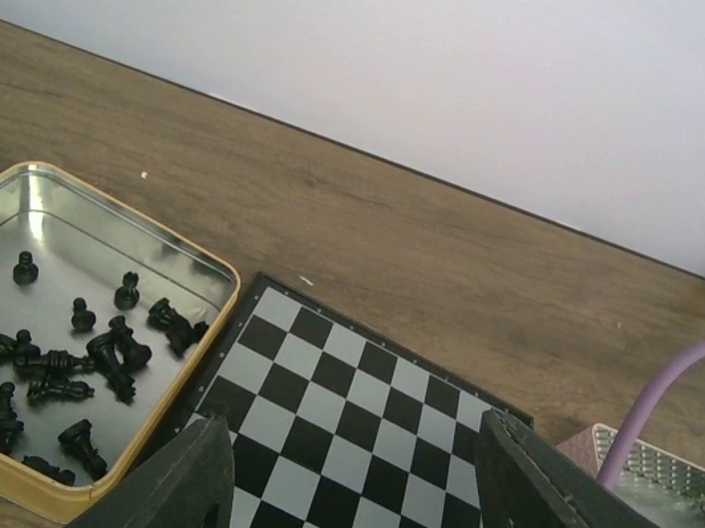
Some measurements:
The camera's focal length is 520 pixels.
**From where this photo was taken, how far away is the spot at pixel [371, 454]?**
38.1 centimetres

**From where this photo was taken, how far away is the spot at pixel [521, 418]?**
47.2 centimetres

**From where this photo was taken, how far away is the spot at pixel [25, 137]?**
45.8 centimetres

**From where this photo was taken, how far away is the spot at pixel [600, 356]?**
60.3 centimetres

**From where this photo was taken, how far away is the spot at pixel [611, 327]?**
65.2 centimetres

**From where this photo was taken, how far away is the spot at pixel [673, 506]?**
49.3 centimetres

